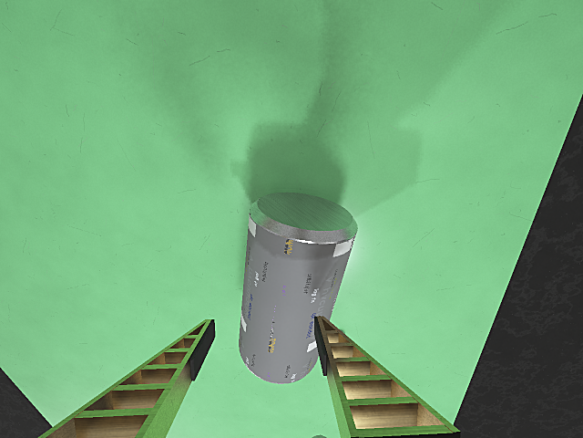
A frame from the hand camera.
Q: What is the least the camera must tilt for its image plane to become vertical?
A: 66 degrees
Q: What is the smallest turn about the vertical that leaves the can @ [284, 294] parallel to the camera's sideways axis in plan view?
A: 81 degrees
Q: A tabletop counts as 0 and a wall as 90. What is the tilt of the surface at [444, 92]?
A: 0 degrees
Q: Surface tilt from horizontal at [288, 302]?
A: 1 degree
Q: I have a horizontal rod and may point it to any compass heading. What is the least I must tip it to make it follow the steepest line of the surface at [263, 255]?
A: 34 degrees
